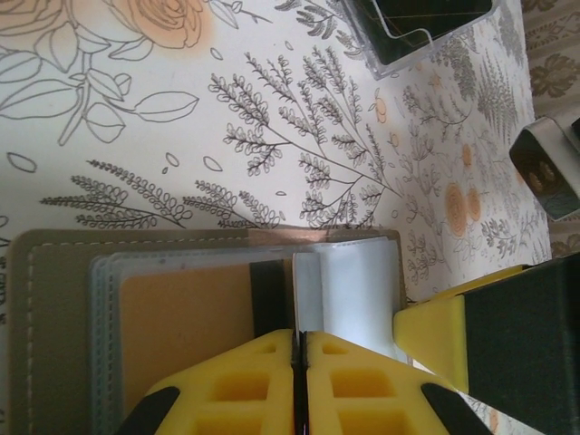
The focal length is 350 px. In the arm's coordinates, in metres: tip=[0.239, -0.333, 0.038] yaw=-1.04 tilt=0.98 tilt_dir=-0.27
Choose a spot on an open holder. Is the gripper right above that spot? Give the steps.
Open holder: pixel (50, 317)
Where the gripper would land: (252, 339)
Gap right in the image ≈ -0.053 m
Gap up in the image ≈ 0.011 m
Image right, in the arm's axes = (cos(yaw), sin(yaw)) = (cos(-1.04), sin(-1.04)) = (0.506, -0.862)
Image up, in the arm's axes = (-sin(yaw), cos(yaw)) = (0.862, 0.506)
Move = gap right · image right + gap up · image up = -0.053 · (0.506, -0.862) + 0.011 · (0.862, 0.506) = (-0.017, 0.051) m
New position = tip + move = (0.239, -0.333) + (-0.017, 0.051) = (0.222, -0.282) m
Length of the move = √((-0.017)² + 0.051²) = 0.054 m
Lined up (within 0.02 m)? 0.054 ≥ 0.02, so no
